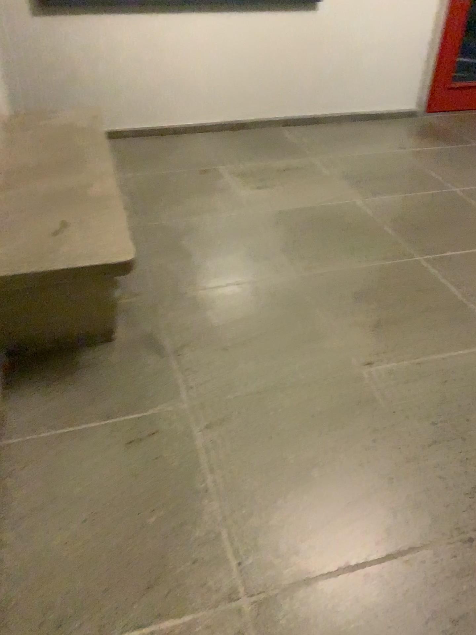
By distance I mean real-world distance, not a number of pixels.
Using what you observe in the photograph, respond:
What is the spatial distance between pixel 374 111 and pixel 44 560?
4.20 metres

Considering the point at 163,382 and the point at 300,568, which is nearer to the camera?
the point at 300,568

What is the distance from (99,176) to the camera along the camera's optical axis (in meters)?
2.30

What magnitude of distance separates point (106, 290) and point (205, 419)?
0.61 m

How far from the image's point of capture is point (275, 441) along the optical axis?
1745 mm

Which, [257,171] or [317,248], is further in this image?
[257,171]

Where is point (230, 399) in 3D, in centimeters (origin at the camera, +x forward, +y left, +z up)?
(189, 2, -32)

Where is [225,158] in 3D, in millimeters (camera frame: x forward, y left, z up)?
(3711, 80, 1066)

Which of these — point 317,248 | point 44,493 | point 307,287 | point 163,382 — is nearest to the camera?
point 44,493

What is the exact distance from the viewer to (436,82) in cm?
439

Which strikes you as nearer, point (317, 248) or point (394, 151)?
point (317, 248)

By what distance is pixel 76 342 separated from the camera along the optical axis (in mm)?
2092

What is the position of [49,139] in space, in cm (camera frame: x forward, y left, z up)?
(270, 96, 88)

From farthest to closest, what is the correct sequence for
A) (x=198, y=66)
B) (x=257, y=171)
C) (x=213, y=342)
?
(x=198, y=66), (x=257, y=171), (x=213, y=342)

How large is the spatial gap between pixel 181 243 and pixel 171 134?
5.36 feet

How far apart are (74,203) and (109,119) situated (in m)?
2.04

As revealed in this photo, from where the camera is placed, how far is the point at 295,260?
266 cm

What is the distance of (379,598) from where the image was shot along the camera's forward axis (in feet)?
4.43

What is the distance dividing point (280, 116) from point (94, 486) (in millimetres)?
3471

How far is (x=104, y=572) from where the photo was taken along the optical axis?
1.38 metres

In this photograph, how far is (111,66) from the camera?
3686 mm

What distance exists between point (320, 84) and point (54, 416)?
3.47 m

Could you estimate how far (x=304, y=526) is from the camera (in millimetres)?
1501
